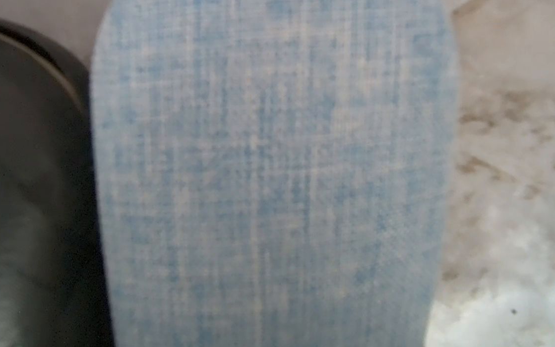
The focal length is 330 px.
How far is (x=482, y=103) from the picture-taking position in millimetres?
83

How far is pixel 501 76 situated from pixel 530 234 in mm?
45

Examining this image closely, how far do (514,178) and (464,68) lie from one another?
0.107 feet

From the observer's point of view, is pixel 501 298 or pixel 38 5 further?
pixel 501 298

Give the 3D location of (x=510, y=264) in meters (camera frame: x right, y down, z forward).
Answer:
(0.068, 0.024, 0.101)

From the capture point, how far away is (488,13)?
0.245 ft

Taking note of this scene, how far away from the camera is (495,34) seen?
77 mm

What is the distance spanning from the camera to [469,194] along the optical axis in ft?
0.30

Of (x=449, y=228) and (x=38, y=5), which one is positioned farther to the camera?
(x=449, y=228)

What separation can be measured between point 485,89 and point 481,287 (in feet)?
0.18

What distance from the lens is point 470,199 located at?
0.304 feet

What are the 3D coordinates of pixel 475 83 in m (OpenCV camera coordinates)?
(0.048, -0.021, 0.081)

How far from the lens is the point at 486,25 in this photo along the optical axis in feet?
0.25

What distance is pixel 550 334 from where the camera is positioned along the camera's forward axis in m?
0.11

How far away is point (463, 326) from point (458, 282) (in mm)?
17

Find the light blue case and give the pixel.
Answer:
[272, 157]

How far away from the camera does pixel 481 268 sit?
0.332 ft
